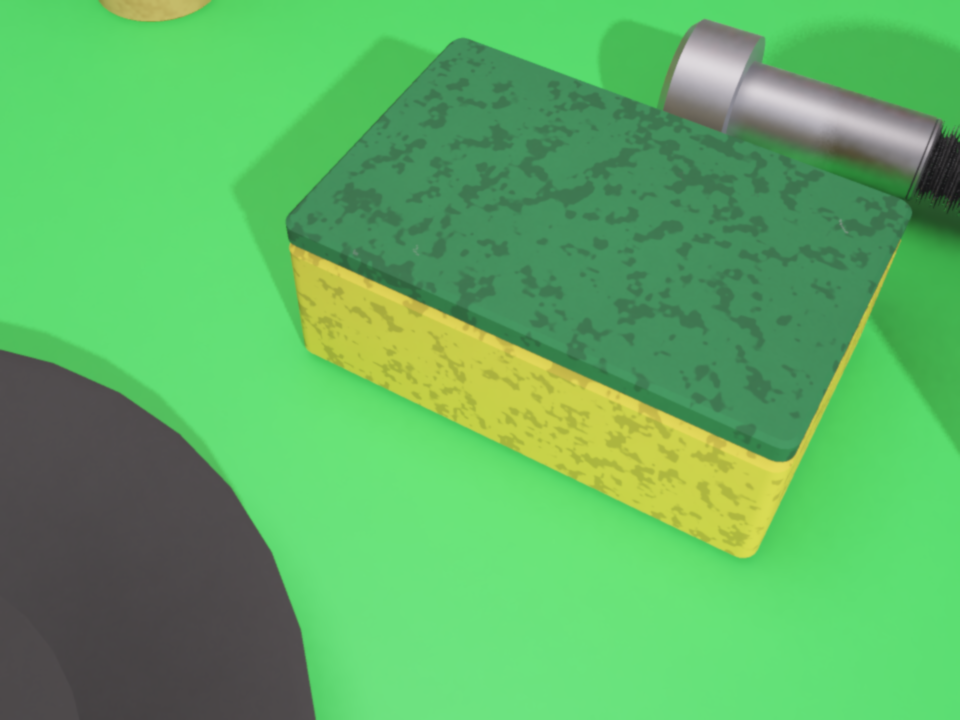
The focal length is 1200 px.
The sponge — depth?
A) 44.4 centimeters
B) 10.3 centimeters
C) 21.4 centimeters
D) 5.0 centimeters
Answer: C)
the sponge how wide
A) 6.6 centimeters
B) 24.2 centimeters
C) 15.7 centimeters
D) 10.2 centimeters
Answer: D)
